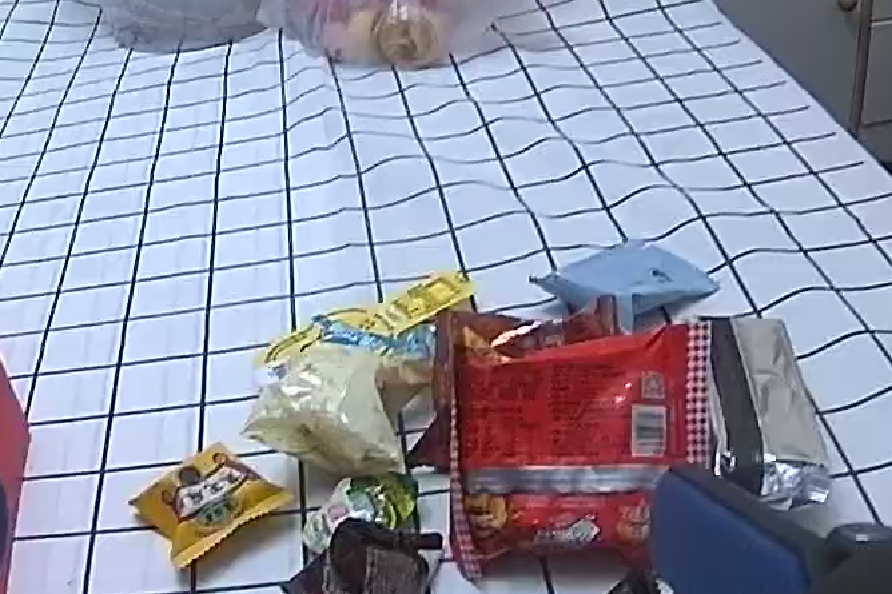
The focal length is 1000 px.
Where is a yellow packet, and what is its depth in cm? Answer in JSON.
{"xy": [208, 501], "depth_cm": 40.0}
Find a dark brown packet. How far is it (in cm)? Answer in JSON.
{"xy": [369, 587], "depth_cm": 34.1}
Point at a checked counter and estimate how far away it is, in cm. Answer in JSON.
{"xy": [249, 160], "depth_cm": 67.6}
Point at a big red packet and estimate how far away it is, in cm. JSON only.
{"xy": [562, 441], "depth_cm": 36.6}
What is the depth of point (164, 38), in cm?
87.2
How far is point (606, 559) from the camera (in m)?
0.369
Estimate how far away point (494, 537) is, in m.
0.363
